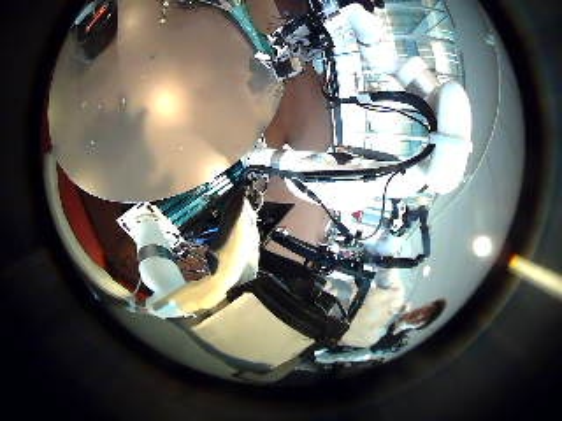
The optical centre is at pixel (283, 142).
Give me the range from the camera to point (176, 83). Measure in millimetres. About 229 mm
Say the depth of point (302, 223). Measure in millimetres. About 2457 mm
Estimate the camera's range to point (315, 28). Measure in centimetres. About 30.2 cm
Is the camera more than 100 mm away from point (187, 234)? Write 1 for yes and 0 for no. 1
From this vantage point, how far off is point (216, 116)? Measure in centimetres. About 32.1 cm
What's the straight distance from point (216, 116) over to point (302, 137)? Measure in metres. About 1.984 m
